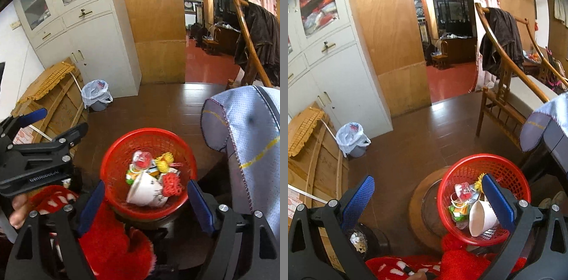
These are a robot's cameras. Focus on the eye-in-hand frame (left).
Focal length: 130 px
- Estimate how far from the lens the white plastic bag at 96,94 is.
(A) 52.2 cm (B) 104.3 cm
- B
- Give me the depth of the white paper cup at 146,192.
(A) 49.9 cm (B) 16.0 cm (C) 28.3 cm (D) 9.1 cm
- C
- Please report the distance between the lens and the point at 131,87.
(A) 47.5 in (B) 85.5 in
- A
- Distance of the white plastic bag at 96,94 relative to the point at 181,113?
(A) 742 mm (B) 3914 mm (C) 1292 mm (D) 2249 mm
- A
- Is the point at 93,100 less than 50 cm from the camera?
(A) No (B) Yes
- A
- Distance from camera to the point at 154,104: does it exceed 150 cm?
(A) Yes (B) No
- B
